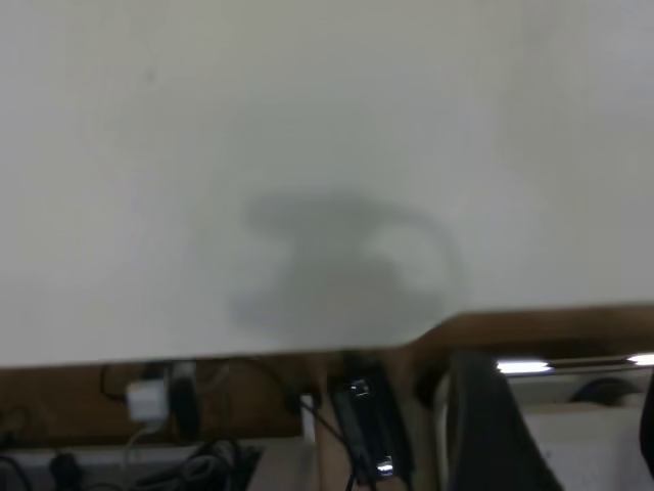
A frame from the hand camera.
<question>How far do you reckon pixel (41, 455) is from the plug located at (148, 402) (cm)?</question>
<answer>40.2 centimetres</answer>
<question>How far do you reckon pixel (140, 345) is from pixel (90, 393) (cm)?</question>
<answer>143.5 centimetres</answer>
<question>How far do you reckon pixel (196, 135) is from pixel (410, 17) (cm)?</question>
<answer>19.2 centimetres</answer>
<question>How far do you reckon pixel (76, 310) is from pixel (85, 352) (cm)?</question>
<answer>3.6 centimetres</answer>
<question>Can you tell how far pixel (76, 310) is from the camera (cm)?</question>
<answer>52.8 centimetres</answer>
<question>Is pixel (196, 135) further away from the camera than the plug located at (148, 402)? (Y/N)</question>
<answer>N</answer>
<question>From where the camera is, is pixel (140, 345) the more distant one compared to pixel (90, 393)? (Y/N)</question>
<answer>N</answer>
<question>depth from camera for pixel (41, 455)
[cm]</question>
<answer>179.7 centimetres</answer>
